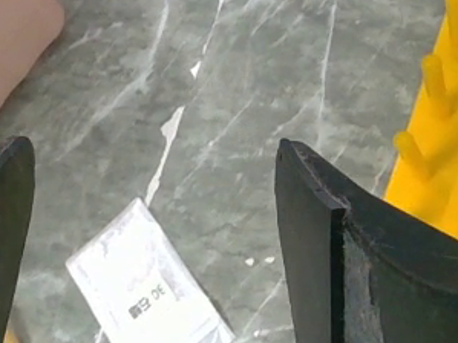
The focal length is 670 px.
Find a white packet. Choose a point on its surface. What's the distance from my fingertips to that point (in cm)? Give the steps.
Where the fingertips would meet: at (153, 157), depth ≈ 14.9 cm
White packet: at (169, 333), depth ≈ 35.0 cm
Ahead = object depth − fingertip depth = 35.0 − 14.9 = 20.1 cm
Right of the fingertips ≈ 0.1 cm
Down from the fingertips ≈ 11.9 cm
Distance = √(ahead² + right² + down²) = √(20.1² + 0.1² + 11.9²) = 23.4 cm
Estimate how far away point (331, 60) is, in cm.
36.9
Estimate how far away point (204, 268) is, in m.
0.359
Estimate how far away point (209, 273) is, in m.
0.357
